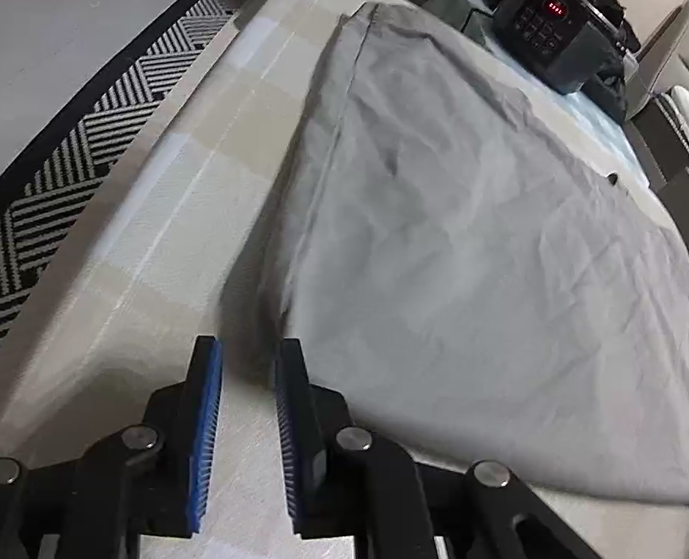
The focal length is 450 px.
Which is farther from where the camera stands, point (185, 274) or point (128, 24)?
point (128, 24)

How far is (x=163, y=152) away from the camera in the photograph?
0.636 feet

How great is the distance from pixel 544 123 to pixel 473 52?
113mm

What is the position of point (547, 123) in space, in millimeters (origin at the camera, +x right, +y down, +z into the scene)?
(246, -171, 471)

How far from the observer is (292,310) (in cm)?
17.6

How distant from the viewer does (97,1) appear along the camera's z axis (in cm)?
94.4

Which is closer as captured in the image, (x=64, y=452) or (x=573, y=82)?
(x=64, y=452)

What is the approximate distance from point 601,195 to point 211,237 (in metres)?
0.446

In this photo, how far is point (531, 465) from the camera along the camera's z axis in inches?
7.88

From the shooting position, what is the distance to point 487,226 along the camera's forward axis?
27.3 centimetres

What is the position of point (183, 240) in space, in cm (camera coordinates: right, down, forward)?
(-6.6, -1.6, 17.7)

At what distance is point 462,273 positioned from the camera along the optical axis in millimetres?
237

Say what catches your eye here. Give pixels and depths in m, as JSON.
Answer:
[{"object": "striped rug", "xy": [5, 273], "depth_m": 0.537}, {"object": "red display", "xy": [555, 6], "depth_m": 0.796}, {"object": "light grey garment", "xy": [480, 228], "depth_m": 0.268}]

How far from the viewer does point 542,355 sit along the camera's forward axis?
24.2 cm

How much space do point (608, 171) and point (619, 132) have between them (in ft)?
2.970

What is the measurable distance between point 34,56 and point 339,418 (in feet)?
3.592

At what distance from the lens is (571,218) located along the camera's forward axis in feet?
1.162

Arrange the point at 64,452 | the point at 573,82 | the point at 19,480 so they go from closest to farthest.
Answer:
the point at 19,480, the point at 64,452, the point at 573,82
